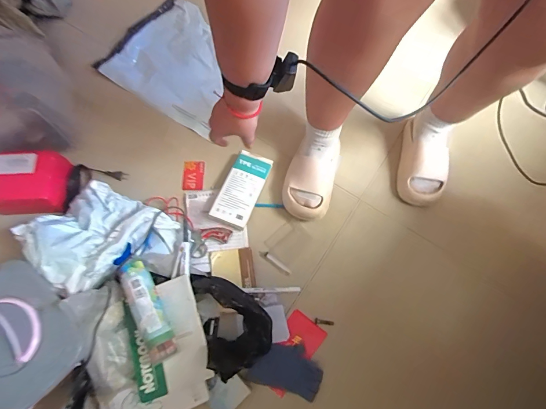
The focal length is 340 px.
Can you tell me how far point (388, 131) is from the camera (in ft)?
3.12

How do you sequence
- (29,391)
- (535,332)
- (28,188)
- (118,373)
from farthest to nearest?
1. (535,332)
2. (28,188)
3. (118,373)
4. (29,391)

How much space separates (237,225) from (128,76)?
564 mm

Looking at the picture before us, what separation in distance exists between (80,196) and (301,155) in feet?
1.71

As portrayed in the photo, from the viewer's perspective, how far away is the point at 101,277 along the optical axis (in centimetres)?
70.2

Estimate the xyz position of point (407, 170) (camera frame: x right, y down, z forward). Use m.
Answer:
(0.343, -0.088, 0.861)

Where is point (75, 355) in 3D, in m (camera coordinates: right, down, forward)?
(-0.348, 0.266, 0.596)

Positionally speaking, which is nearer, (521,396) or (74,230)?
(74,230)

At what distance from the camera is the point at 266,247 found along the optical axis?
81.1 centimetres

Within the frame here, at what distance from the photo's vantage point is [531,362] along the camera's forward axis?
0.83m

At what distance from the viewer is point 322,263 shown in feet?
2.71

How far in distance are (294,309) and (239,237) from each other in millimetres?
207

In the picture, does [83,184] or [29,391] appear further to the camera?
[83,184]

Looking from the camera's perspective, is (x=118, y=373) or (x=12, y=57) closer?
(x=118, y=373)

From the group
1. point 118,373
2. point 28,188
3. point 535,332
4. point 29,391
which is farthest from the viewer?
point 535,332

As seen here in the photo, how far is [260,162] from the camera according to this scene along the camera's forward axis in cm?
87.6

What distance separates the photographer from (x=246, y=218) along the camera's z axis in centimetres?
80.2

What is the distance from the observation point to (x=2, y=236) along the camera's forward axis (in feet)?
3.00

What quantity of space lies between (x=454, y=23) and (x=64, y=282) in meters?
1.14

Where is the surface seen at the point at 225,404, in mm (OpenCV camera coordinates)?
(-93, 388, 655)

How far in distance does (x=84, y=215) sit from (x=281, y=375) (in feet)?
1.77

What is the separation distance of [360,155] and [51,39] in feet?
3.20

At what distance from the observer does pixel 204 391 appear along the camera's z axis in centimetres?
64.4
